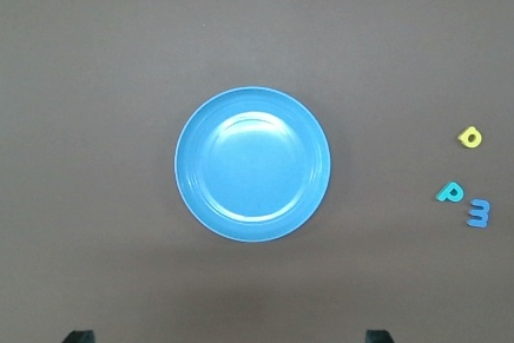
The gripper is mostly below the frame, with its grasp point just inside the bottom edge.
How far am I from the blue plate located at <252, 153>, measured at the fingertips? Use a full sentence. Distance from the claw tips to the blue plate located at <252, 153> is estimated at 439 mm.
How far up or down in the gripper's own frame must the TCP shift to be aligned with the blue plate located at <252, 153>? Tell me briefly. The gripper should go 42 mm up.
